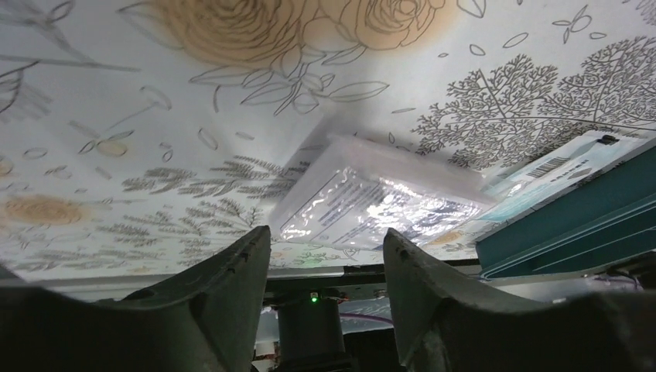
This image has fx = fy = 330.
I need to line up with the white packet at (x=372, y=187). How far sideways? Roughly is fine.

Right: 2 centimetres.

